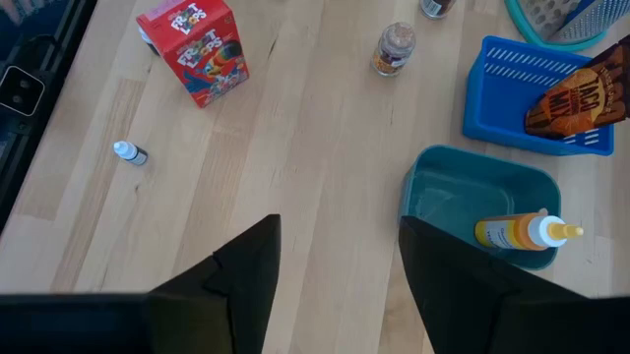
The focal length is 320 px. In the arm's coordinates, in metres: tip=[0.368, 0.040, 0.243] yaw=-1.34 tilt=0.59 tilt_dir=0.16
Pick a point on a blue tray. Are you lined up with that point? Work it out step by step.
Blue tray: at (537, 93)
Spot straight below the gripper: (312, 244)
Offset right in the image ≈ 0.289 m
Offset up in the image ≈ 0.189 m
Image right, in the arm's axes = (cos(yaw), sin(yaw)) = (cos(-1.34), sin(-1.34)) = (0.229, -0.973)
Image up, in the arm's axes = (-sin(yaw), cos(yaw)) = (0.973, 0.229)
Move = offset right × image right + offset up × image up = 0.289 × (0.229, -0.973) + 0.189 × (0.973, 0.229) = (0.250, -0.238) m
New position = tip + move = (0.368, 0.040) + (0.250, -0.238) = (0.618, -0.198) m
Distance to move = √(0.250² + (-0.238)²) = 0.345 m
Lined up (within 0.02 m)? 0.345 ≥ 0.02, so no
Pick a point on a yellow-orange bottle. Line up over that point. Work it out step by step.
Yellow-orange bottle: at (521, 233)
Spot straight below the gripper: (312, 244)
Offset right in the image ≈ 0.191 m
Offset up in the image ≈ 0.009 m
Image right, in the arm's axes = (cos(yaw), sin(yaw)) = (cos(-1.34), sin(-1.34)) = (0.229, -0.973)
Image up, in the arm's axes = (-sin(yaw), cos(yaw)) = (0.973, 0.229)
Move = offset right × image right + offset up × image up = 0.191 × (0.229, -0.973) + 0.009 × (0.973, 0.229) = (0.052, -0.184) m
New position = tip + move = (0.368, 0.040) + (0.052, -0.184) = (0.420, -0.144) m
Distance to move = √(0.052² + (-0.184)²) = 0.191 m
Lined up to begin with (within 0.02 m)? 0.191 ≥ 0.02, so no
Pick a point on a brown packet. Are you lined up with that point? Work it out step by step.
Brown packet: at (577, 103)
Spot straight below the gripper: (312, 244)
Offset right in the image ≈ 0.280 m
Offset up in the image ≈ 0.145 m
Image right, in the arm's axes = (cos(yaw), sin(yaw)) = (cos(-1.34), sin(-1.34)) = (0.229, -0.973)
Image up, in the arm's axes = (-sin(yaw), cos(yaw)) = (0.973, 0.229)
Move = offset right × image right + offset up × image up = 0.280 × (0.229, -0.973) + 0.145 × (0.973, 0.229) = (0.205, -0.239) m
New position = tip + move = (0.368, 0.040) + (0.205, -0.239) = (0.573, -0.199) m
Distance to move = √(0.205² + (-0.239)²) = 0.315 m
Lined up (within 0.02 m)? 0.315 ≥ 0.02, so no
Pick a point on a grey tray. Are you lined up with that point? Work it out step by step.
Grey tray: at (472, 201)
Spot straight below the gripper: (312, 244)
Offset right in the image ≈ 0.188 m
Offset up in the image ≈ 0.050 m
Image right, in the arm's axes = (cos(yaw), sin(yaw)) = (cos(-1.34), sin(-1.34)) = (0.229, -0.973)
Image up, in the arm's axes = (-sin(yaw), cos(yaw)) = (0.973, 0.229)
Move = offset right × image right + offset up × image up = 0.188 × (0.229, -0.973) + 0.050 × (0.973, 0.229) = (0.092, -0.171) m
New position = tip + move = (0.368, 0.040) + (0.092, -0.171) = (0.460, -0.131) m
Distance to move = √(0.092² + (-0.171)²) = 0.194 m
Lined up (within 0.02 m)? 0.194 ≥ 0.02, so no
